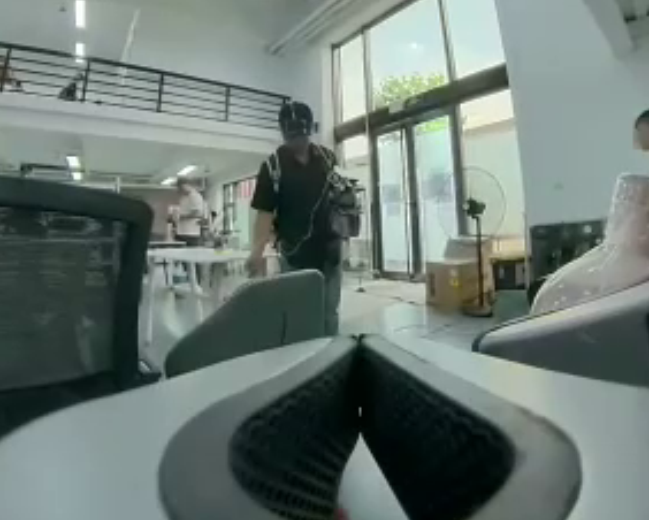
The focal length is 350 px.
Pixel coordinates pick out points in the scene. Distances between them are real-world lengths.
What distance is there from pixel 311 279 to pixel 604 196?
10.867ft

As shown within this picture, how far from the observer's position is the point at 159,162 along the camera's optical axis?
500.4cm

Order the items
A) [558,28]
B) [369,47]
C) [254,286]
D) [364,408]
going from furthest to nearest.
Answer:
[369,47]
[558,28]
[254,286]
[364,408]

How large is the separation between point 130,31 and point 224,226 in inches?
132.55

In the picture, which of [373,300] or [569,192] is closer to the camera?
[569,192]

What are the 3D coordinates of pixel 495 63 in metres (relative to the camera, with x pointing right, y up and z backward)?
(2.058, 2.265, -3.378)

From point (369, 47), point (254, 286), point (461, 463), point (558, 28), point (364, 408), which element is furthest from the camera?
point (369, 47)

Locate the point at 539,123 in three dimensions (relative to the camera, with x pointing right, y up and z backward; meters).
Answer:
(2.257, 1.338, -3.030)

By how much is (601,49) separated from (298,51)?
15.916 feet

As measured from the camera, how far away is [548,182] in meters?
3.09

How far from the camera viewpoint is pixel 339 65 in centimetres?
528.3

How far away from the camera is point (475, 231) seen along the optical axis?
12.375ft

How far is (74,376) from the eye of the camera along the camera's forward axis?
0.53 m

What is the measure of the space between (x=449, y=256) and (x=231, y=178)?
158.06 inches

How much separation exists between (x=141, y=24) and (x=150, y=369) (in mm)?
5343

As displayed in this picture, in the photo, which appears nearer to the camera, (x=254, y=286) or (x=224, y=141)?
(x=254, y=286)

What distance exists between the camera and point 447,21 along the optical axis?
12.141 ft

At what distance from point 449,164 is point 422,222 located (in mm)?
855

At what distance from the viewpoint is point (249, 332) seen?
2.418ft

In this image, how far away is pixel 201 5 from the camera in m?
4.21

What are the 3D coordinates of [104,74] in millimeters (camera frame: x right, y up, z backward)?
(-3082, 2358, -3883)

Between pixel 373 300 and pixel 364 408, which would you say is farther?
pixel 373 300

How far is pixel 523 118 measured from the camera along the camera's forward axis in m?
3.14
